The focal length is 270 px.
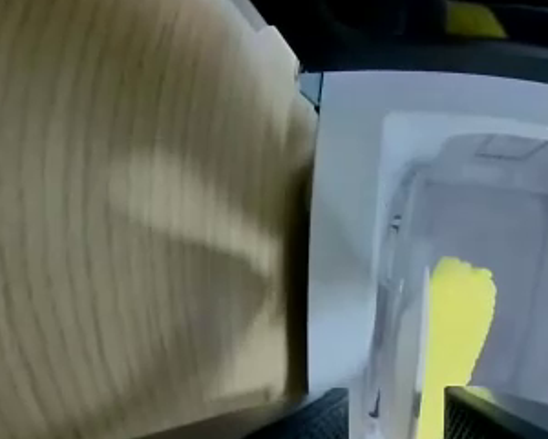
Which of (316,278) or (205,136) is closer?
(205,136)

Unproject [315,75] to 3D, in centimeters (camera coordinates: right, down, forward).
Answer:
(1.3, -5.8, 10.8)

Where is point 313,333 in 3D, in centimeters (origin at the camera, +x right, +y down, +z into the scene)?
(1.5, 5.0, 11.7)

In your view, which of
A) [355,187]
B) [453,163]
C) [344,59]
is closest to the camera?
[344,59]

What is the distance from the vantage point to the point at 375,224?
10.3cm

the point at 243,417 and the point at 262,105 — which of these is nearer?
the point at 243,417

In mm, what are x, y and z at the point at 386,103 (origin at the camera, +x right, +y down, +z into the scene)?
(40, -46, 97)

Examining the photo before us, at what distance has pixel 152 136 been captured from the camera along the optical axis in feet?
0.22

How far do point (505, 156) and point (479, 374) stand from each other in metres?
0.28

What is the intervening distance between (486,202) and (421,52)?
275mm

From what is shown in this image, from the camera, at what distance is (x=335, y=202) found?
0.11 m

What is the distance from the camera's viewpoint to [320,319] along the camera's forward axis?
0.12 metres

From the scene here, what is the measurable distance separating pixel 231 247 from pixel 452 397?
0.09 m

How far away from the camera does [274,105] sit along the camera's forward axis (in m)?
0.10

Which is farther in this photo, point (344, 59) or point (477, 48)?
point (344, 59)

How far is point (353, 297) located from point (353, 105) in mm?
79

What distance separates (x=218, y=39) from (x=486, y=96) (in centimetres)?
8.8

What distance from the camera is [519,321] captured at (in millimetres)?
224

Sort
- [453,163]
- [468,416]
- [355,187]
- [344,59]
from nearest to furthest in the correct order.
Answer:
[468,416] → [344,59] → [355,187] → [453,163]

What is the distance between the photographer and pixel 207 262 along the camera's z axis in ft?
0.28

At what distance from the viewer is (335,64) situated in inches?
3.40

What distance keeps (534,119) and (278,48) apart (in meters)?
0.10

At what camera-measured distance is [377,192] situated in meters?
0.10
